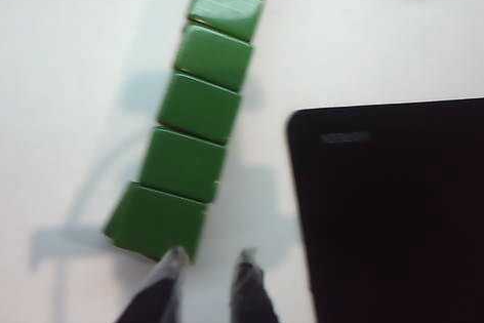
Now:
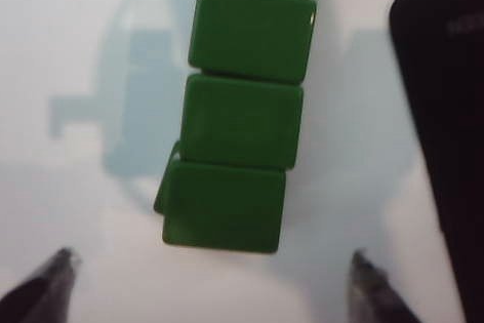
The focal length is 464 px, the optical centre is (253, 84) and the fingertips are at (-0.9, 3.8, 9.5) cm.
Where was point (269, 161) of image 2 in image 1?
[196, 193]
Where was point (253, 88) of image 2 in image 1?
[194, 142]
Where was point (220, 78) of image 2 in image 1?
[174, 132]
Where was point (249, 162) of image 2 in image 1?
[183, 192]
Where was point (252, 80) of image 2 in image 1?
[194, 137]
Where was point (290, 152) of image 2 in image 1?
[211, 189]
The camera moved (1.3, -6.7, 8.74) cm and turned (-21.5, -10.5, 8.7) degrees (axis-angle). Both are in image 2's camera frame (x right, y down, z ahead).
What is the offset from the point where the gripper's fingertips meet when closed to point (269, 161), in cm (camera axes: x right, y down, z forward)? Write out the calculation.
In image 1: (196, 193)
Lens distortion: small
Without the rotation = (196, 193) rotated by (21.5, 10.5, -8.7) degrees = (286, 17)
Disparity in y = 17 - 161 = -144 px
Pixels from centre = 17 - 84 = -67 px
Depth = (focal length * move down - pixels from centre * move ahead) / disparity = (464 * (-6.7) - (-67) * 8.74) / (-144) = (-3108.8 - (-585.58)) / (-144) = -2523.22 / (-144) = 17.5 cm
Right of the camera = (x - centre x) * depth / focal length = (269 - 253) * 17.5 / 464 = 0.6 cm
Down from the camera = (y - centre y) * depth / focal length = (161 - 84) * 17.5 / 464 = 2.9 cm
From the fingertips = (right, down, depth) - fingertips = (0.6, 2.9, 17.5) - (-0.9, 3.8, 9.5) = (1.5, -0.9, 8.0) cm
Would closing now pinch that exact spot? no
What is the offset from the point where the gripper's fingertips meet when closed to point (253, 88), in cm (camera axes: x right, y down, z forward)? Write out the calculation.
In image 1: (194, 142)
Lens distortion: small
Without the rotation = (194, 142) rotated by (21.5, 10.5, -8.7) degrees = (276, -33)
Disparity in y = -33 - 88 = -121 px
Pixels from centre = -33 - 84 = -117 px
Depth = (focal length * move down - pixels from centre * move ahead) / disparity = (464 * (-6.7) - (-117) * 8.74) / (-121) = (-3108.8 - (-1022.58)) / (-121) = -2086.22 / (-121) = 17.2 cm
Right of the camera = (x - centre x) * depth / focal length = (253 - 253) * 17.2 / 464 = 0.0 cm
Down from the camera = (y - centre y) * depth / focal length = (88 - 84) * 17.2 / 464 = 0.1 cm
From the fingertips = (right, down, depth) - fingertips = (0.0, 0.1, 17.2) - (-0.9, 3.8, 9.5) = (0.9, -3.7, 7.7) cm
Would closing now pinch that exact spot? no
